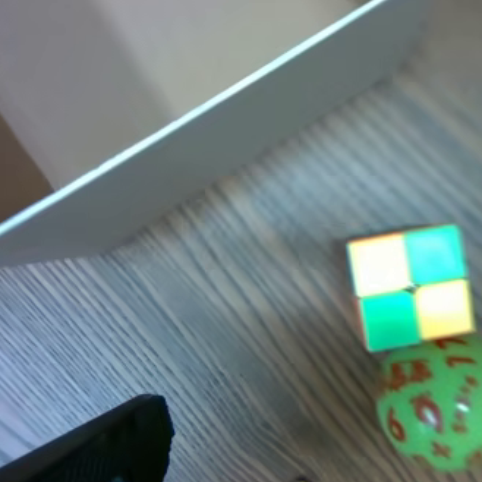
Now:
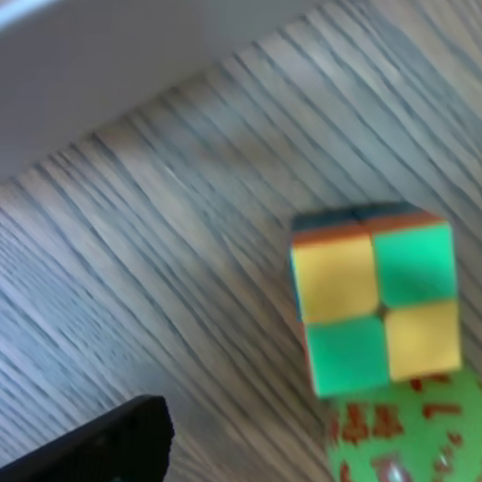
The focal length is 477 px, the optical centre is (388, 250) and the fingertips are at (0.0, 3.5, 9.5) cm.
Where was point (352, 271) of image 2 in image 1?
[391, 258]
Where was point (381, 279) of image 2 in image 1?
[411, 264]
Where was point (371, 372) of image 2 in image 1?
[407, 333]
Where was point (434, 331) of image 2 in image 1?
[452, 302]
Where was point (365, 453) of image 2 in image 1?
[405, 395]
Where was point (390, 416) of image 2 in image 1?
[422, 366]
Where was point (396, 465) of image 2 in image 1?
[428, 402]
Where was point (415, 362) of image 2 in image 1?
[438, 325]
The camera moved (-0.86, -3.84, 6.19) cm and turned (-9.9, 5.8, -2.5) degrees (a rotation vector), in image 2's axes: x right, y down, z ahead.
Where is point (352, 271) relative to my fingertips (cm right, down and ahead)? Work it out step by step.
Same point in image 1: (391, 258)
Lens distortion: small
With the camera's turn undone = (391, 258) rotated by (9.9, -5.8, 2.5) degrees = (344, 174)
Parallax in y = 174 - 271 = -97 px
Pixels from centre = 174 - 250 = -76 px
Depth = (focal length * move down - pixels from centre * move ahead) / parallax = (477 * (-3.84) - (-76) * 6.19) / (-97) = (-1831.68 - (-470.44)) / (-97) = -1361.24 / (-97) = 14.0 cm
Right of the camera = (x - centre x) * depth / focal length = (352 - 388) * 14.0 / 477 = -1.1 cm
Down from the camera = (y - centre y) * depth / focal length = (271 - 250) * 14.0 / 477 = 0.6 cm
Offset = (right, down, depth) - fingertips = (-1.1, 0.6, 14.0) - (0.0, 3.5, 9.5) = (-1.1, -2.9, 4.5) cm
Between the fingers? no
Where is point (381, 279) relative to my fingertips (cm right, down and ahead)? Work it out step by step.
Same point in image 1: (411, 264)
Lens distortion: small
With the camera's turn undone = (411, 264) rotated by (9.9, -5.8, 2.5) degrees = (364, 181)
Parallax in y = 181 - 279 = -98 px
Pixels from centre = 181 - 250 = -69 px
Depth = (focal length * move down - pixels from centre * move ahead) / parallax = (477 * (-3.84) - (-69) * 6.19) / (-98) = (-1831.68 - (-427.11)) / (-98) = -1404.57 / (-98) = 14.3 cm
Right of the camera = (x - centre x) * depth / focal length = (381 - 388) * 14.3 / 477 = -0.2 cm
Down from the camera = (y - centre y) * depth / focal length = (279 - 250) * 14.3 / 477 = 0.9 cm
Offset = (right, down, depth) - fingertips = (-0.2, 0.9, 14.3) - (0.0, 3.5, 9.5) = (-0.2, -2.6, 4.8) cm
Between the fingers? no
